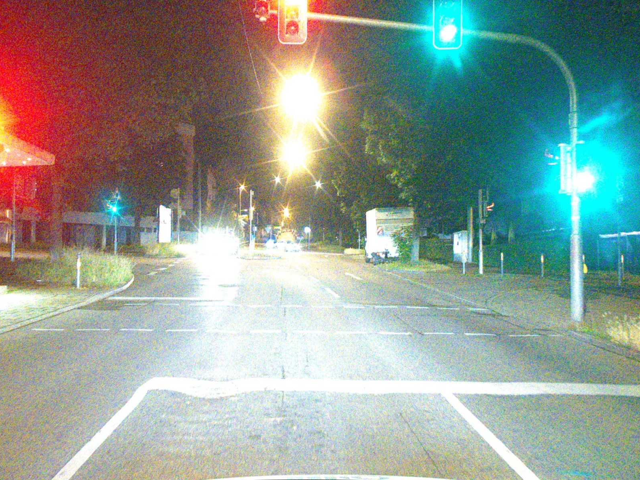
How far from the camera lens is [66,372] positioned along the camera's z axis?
7.13m

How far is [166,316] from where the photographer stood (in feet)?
39.9

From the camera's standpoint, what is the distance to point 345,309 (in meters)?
13.9

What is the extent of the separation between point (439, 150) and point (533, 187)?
1560 centimetres

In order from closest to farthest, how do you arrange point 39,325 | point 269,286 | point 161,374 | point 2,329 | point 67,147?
point 161,374, point 2,329, point 39,325, point 269,286, point 67,147

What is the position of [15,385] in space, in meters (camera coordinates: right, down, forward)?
(-3.07, 1.39, 6.44)

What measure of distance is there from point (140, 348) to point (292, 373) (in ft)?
8.67

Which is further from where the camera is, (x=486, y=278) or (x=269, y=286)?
(x=486, y=278)

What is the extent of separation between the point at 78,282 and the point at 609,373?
1443 centimetres

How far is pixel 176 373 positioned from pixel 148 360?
2.95 feet

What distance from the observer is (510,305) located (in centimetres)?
1478

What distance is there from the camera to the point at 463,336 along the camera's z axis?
402 inches

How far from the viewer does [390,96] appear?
1232 inches

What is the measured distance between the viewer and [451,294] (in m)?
18.0

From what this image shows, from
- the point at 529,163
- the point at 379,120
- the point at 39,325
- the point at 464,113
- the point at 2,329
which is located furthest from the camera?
the point at 529,163

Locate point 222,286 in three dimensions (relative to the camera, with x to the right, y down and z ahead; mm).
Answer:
(-2922, 1320, 19235)

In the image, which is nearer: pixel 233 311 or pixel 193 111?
pixel 233 311

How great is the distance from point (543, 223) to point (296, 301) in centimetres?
3579

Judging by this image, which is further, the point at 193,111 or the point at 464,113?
the point at 464,113

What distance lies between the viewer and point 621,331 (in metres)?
9.62

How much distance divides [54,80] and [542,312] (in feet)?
44.8

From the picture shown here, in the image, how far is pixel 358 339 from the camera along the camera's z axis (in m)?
9.70

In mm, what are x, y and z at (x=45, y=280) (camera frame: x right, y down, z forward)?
(-7992, 1119, 18641)
